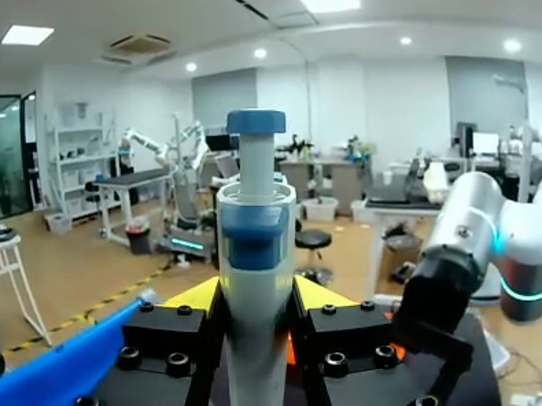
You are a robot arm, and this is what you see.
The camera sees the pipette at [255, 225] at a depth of 8.9 cm.
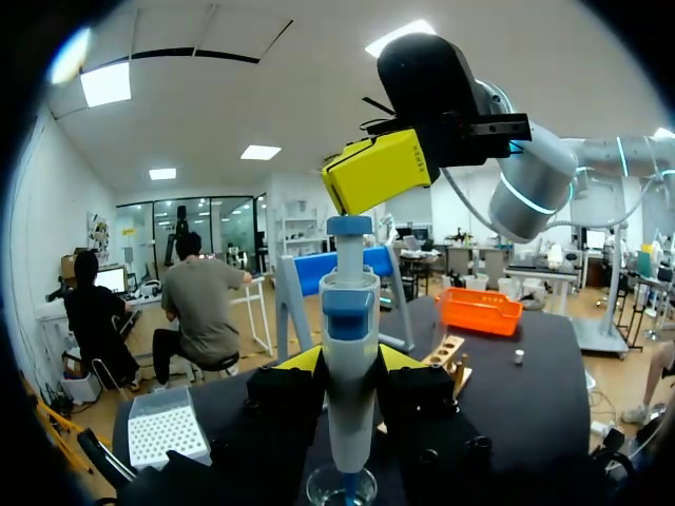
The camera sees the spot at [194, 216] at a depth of 458.1 cm.
